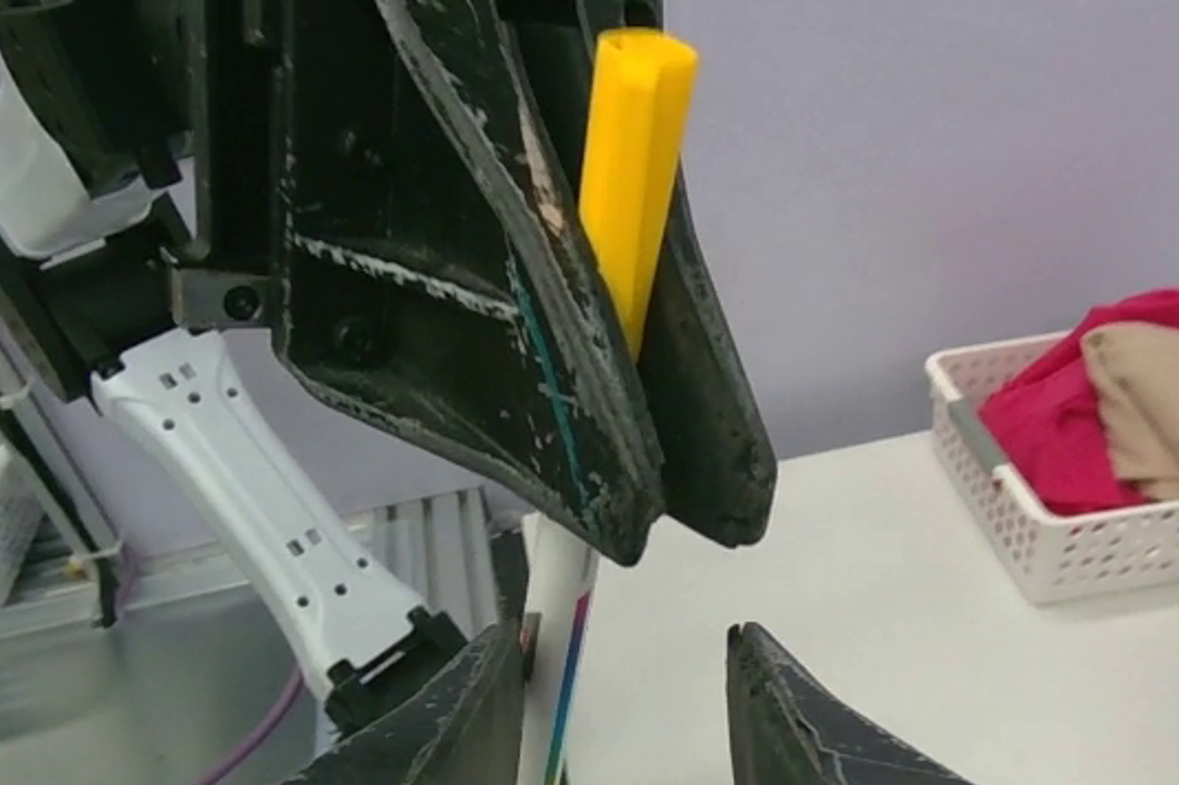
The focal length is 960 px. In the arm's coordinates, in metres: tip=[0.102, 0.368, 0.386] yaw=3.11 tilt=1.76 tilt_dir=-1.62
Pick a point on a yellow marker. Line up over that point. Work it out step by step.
Yellow marker: at (642, 60)
Where the gripper would land: (624, 639)
Gap right in the image ≈ 0.011 m
Gap up in the image ≈ 0.014 m
Image right, in the arm's axes = (cos(yaw), sin(yaw)) = (cos(3.11), sin(3.11)) = (-1.000, 0.032)
Image up, in the arm's axes = (-sin(yaw), cos(yaw)) = (-0.032, -1.000)
Move = gap right * image right + gap up * image up = 0.011 * (-1.000, 0.032) + 0.014 * (-0.032, -1.000) = (-0.011, -0.014) m
Target = tip + move = (0.102, 0.368) + (-0.011, -0.014) = (0.091, 0.354) m
Distance to move = sqrt((-0.011)^2 + (-0.014)^2) = 0.018 m
Already lined up (within 0.02 m)? 0.018 < 0.02, so yes
